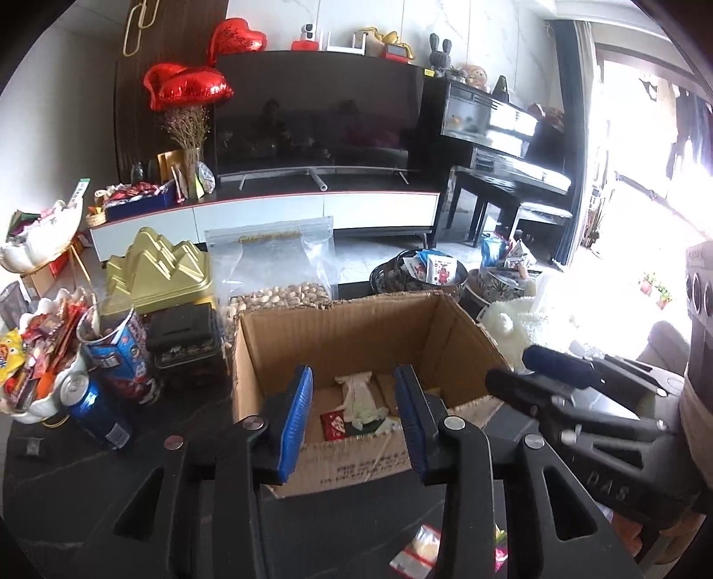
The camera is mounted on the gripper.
is point (314, 141) more distant from the lens than point (311, 432)
a: No
b: Yes
=> b
is point (256, 110) more distant from the lens than point (526, 283)
a: No
b: Yes
=> b
is point (226, 252) more distant from the lens than point (138, 359)
a: No
b: Yes
=> b
